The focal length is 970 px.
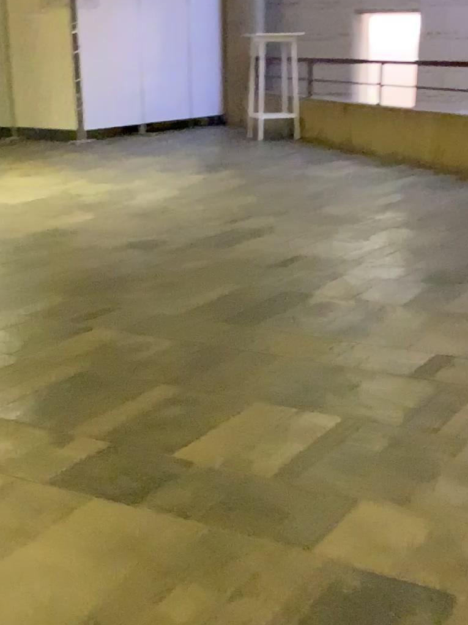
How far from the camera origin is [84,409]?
2947 mm

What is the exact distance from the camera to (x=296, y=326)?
3799 mm

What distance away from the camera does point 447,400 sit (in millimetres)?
2982

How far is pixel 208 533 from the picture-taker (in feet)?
7.12

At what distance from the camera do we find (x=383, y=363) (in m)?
3.34

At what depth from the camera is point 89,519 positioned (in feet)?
7.36

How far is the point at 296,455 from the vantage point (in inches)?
102

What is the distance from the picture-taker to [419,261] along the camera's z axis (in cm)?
483

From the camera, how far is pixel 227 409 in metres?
2.93
